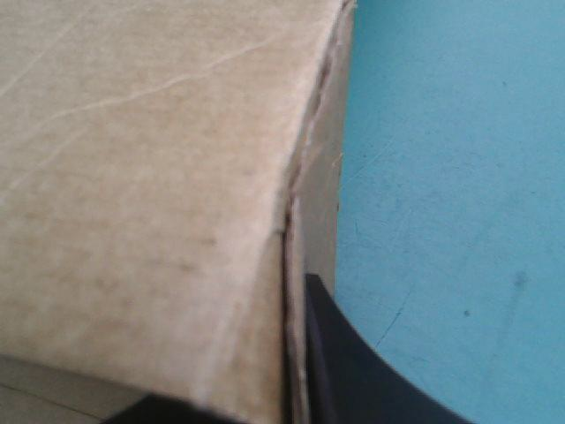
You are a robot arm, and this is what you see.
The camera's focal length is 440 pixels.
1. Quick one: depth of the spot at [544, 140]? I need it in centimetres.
approx. 29.5 cm
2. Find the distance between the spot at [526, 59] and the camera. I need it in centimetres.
approx. 32.6 cm
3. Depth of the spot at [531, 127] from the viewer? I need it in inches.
approx. 11.8 in
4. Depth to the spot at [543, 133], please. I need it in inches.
approx. 11.7 in
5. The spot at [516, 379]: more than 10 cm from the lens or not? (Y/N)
Y
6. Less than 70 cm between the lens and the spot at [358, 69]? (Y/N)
Y
